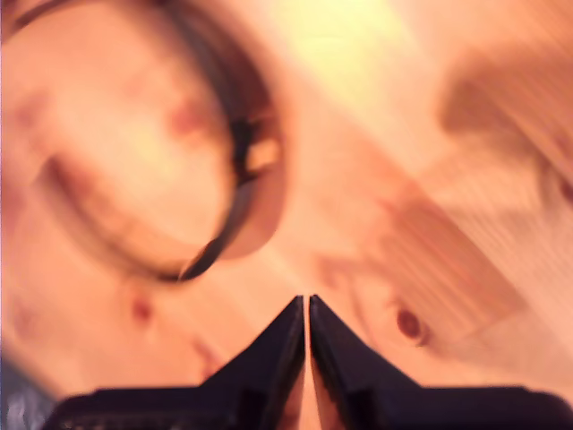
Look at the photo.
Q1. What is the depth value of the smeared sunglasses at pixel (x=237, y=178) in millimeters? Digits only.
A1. 200

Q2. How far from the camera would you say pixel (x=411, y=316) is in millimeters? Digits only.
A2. 207

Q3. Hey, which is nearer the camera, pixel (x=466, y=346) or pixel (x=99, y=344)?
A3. pixel (x=466, y=346)

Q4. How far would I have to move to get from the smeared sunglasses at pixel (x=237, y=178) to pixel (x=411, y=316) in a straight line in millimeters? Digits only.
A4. 112

